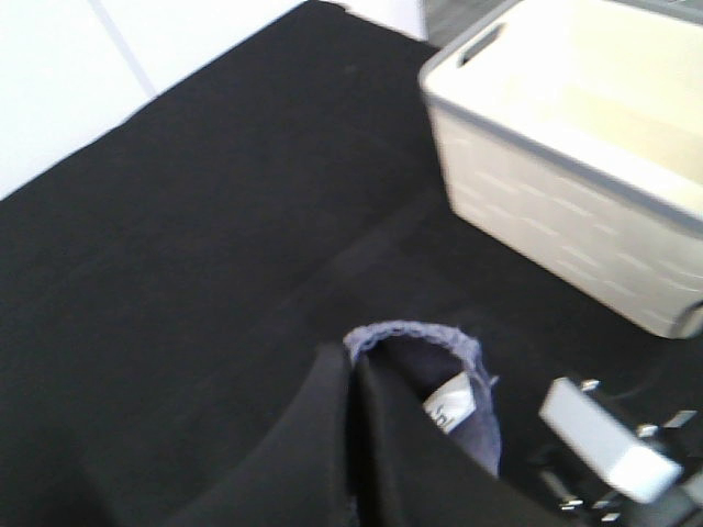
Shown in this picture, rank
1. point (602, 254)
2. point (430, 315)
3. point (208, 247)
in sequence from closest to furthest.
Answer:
1. point (602, 254)
2. point (430, 315)
3. point (208, 247)

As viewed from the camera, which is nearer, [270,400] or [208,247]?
[270,400]

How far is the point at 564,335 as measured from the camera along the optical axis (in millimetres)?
588

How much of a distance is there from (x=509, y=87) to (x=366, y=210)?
24.4 cm

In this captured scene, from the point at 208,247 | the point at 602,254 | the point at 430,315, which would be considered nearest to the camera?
the point at 602,254

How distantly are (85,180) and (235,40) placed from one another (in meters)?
0.39

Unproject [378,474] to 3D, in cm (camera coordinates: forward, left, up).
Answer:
(7.2, -0.4, -3.1)

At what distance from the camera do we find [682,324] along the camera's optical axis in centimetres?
52.8

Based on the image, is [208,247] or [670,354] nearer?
[670,354]

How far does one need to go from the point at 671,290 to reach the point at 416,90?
0.52 metres

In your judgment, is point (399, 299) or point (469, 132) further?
point (399, 299)

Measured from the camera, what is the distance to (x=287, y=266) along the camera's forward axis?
28.66 inches

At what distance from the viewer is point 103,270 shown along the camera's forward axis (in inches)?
31.33

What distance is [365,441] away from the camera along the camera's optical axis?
9.3cm

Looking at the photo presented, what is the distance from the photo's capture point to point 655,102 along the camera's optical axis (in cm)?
64.6

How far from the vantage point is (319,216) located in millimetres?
769

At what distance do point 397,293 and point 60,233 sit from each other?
55.5 centimetres

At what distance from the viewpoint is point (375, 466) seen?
7.6 cm

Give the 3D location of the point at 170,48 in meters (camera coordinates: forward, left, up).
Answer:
(0.988, 0.323, 0.345)

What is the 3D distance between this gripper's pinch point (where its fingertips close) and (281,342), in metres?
0.56

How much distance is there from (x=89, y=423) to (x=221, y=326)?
18.6 cm

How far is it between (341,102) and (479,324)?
0.47m

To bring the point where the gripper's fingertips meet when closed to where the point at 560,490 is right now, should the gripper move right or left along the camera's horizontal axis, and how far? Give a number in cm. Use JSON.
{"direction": "right", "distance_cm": 18.5}

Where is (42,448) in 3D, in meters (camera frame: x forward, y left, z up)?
(0.643, 0.361, -0.246)

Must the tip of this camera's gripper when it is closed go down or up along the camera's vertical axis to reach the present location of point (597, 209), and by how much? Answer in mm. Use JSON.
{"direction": "up", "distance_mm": 59}

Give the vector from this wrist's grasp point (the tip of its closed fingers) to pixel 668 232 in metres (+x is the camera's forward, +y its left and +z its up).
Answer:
(0.332, -0.264, 0.038)

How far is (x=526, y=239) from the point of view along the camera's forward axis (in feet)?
2.06
